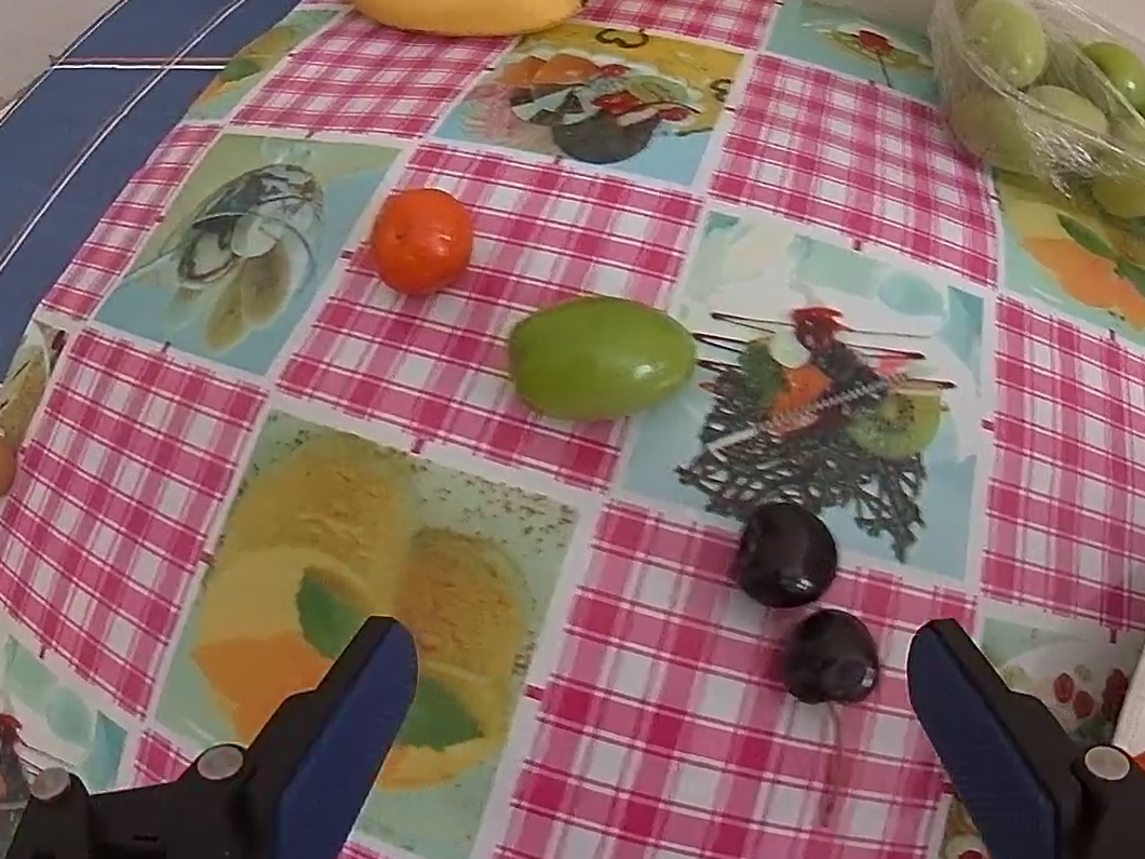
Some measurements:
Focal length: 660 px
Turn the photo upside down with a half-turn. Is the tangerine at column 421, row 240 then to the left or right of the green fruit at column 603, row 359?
right
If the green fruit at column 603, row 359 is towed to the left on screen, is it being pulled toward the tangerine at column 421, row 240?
yes
